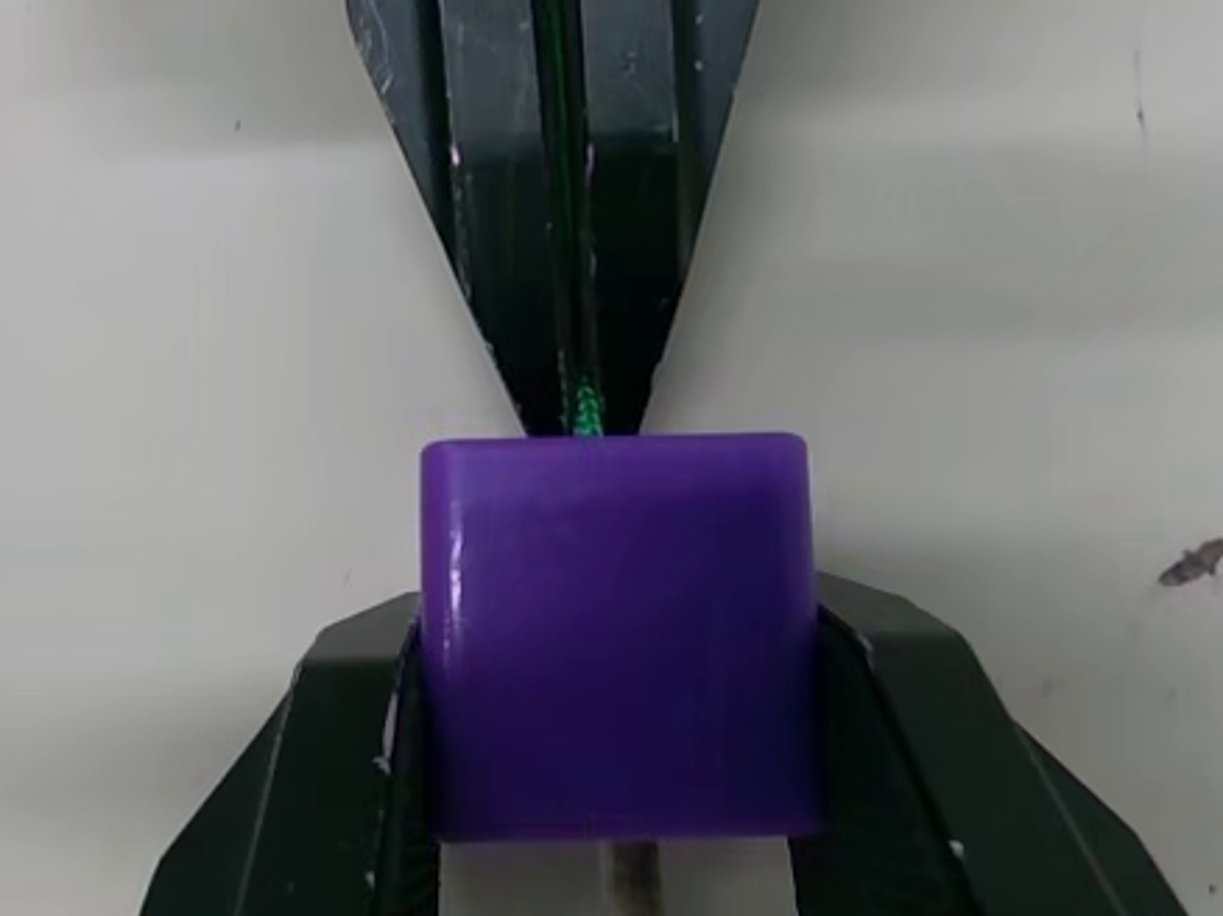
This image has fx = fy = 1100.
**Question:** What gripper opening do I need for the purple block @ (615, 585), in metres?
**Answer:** Somewhere near 0.028 m.

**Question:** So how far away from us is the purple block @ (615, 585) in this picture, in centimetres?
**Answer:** Maybe 7.8 cm.

